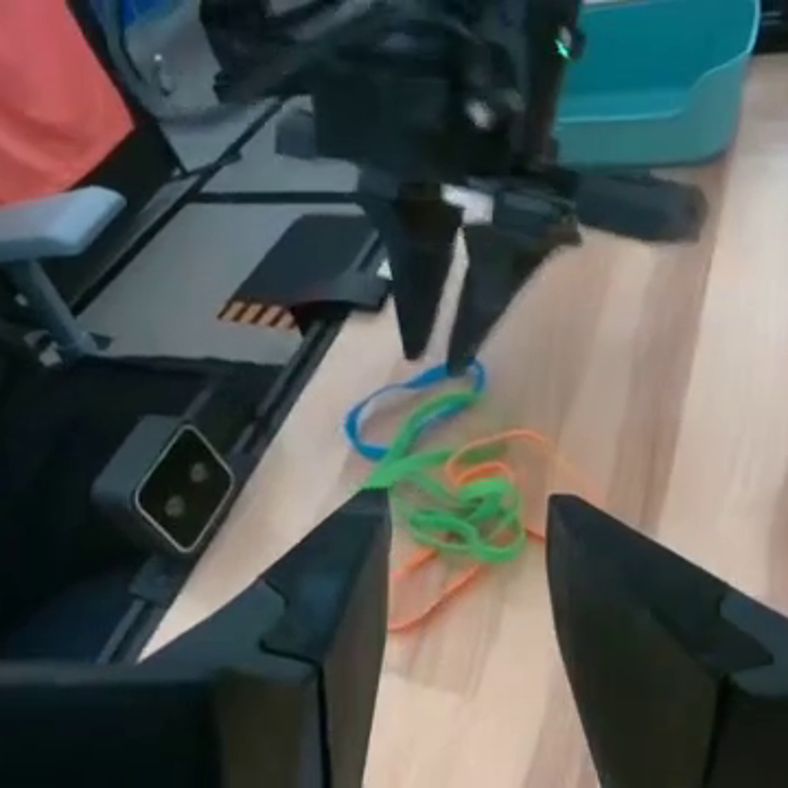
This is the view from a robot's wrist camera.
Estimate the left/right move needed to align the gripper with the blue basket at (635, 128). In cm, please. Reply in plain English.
Measured left/right from the fingertips, the blue basket at (635, 128) sits 11.7 cm to the right.
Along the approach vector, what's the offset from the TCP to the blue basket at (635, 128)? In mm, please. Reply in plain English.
Projected onto the approach axis, the distance from the fingertips to the blue basket at (635, 128) comes to 328 mm.
